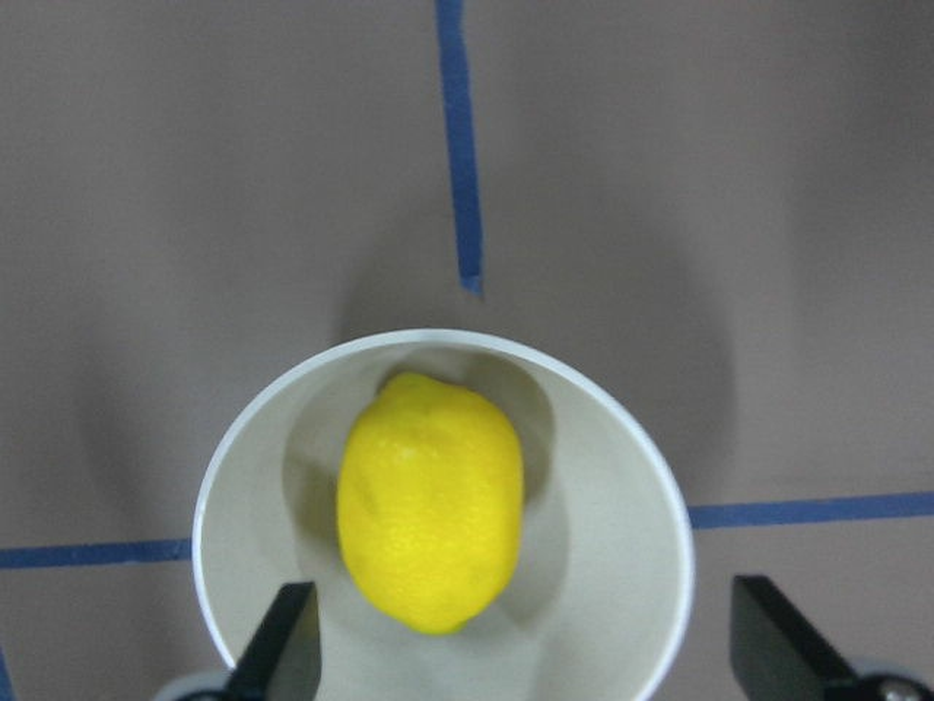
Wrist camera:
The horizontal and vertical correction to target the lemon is 2.4 centimeters to the left and 0.6 centimeters up.
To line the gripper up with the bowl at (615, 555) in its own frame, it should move 3.9 centimeters to the right and 2.2 centimeters down.
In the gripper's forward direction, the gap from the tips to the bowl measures 7.5 centimeters.
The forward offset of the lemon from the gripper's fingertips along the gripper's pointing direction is 4.8 centimeters.
